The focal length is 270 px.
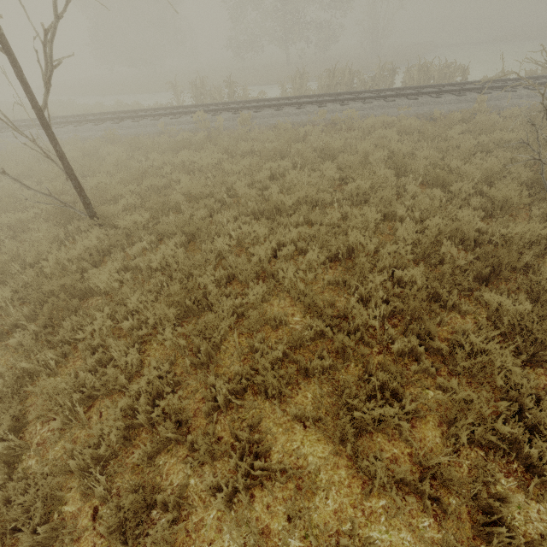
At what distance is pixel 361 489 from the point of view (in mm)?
2645

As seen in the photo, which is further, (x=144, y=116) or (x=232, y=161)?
(x=144, y=116)

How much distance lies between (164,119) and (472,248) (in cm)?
1392

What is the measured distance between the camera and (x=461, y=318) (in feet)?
13.3

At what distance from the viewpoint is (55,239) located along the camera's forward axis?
6035 millimetres

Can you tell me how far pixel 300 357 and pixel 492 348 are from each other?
213 centimetres

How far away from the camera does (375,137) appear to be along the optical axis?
9523mm

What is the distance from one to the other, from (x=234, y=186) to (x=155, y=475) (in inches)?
245

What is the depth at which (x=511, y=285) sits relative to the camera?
4043 mm

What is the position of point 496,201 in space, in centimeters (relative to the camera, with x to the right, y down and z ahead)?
(451, -146, 554)

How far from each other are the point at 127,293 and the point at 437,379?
454 centimetres

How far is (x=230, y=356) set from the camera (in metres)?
3.51

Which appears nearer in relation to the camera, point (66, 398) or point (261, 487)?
point (261, 487)

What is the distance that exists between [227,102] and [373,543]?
54.4 feet

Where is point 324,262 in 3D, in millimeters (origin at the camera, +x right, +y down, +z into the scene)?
(941, -198, 5062)

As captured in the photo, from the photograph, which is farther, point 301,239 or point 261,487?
point 301,239

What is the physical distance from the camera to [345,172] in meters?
7.65

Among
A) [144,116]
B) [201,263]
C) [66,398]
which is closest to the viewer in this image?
[66,398]

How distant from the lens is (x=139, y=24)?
31125 millimetres

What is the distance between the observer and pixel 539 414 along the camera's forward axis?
2.67m

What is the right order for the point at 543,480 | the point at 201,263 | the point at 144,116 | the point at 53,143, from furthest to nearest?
the point at 144,116
the point at 53,143
the point at 201,263
the point at 543,480

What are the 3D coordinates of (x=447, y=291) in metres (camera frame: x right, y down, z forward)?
(2.69, 0.28, 4.23)

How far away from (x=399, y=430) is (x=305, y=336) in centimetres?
146
